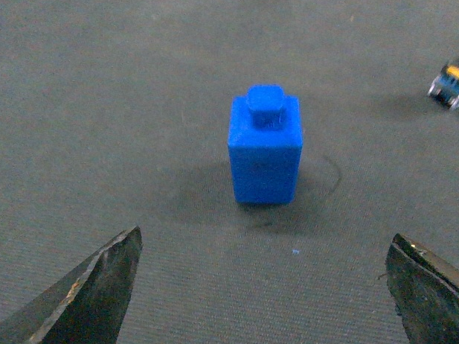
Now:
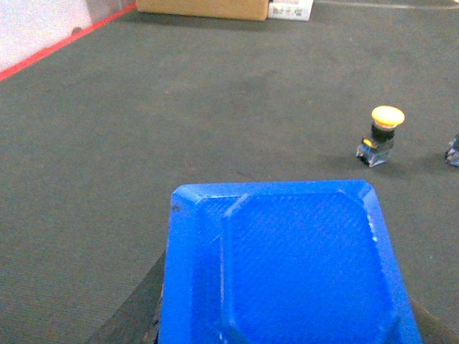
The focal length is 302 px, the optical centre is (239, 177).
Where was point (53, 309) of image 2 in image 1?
out of view
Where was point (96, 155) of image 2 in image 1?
[61, 111]
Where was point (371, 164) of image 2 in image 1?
[454, 106]
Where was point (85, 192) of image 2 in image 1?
[45, 167]
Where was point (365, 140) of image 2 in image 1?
[451, 68]
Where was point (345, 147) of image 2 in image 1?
[409, 81]
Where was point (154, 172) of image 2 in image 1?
[139, 132]
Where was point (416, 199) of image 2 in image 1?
out of view
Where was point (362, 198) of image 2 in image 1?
moved
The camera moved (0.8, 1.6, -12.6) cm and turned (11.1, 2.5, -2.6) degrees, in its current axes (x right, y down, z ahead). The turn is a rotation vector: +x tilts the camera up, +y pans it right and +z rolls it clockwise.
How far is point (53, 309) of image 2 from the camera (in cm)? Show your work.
In image 1: out of view, so can't triangulate
Depth by eye ≈ 27.8 cm
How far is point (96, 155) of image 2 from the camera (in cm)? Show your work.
In image 1: (61, 111)
Lens distortion: small
With the camera's turn undone = (61, 111) rotated by (-11.1, -2.5, 2.6) degrees = (50, 161)
Shift in x = 50 - 96 = -46 px
Pixels from centre = 50 - 239 = -189 px
Depth = (focal length * move right - pixels from centre * move ahead) / shift = (302 * 0.8 - (-189) * (-12.6)) / (-46) = (241.6 - 2381.4) / (-46) = -2139.8 / (-46) = 46.5 cm
